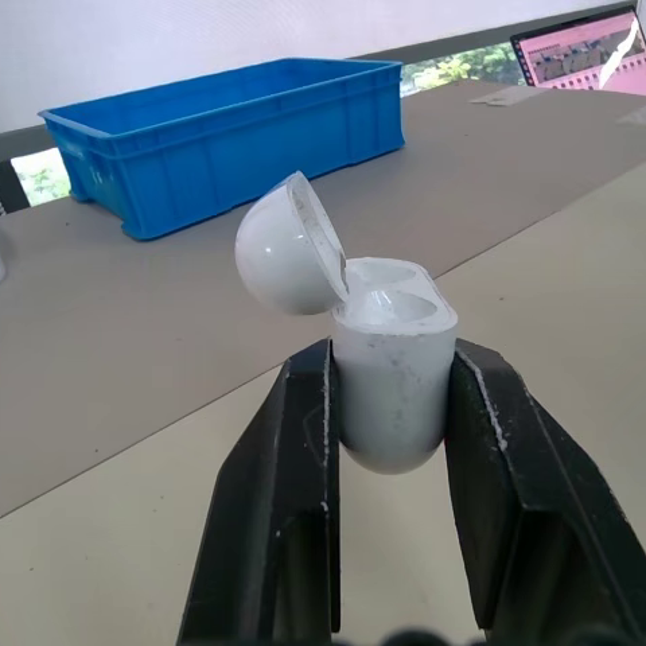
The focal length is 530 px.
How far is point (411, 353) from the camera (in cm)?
7.7
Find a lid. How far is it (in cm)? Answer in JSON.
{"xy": [290, 259], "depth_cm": 7.7}
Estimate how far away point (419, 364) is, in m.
0.078
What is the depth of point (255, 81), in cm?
62.4
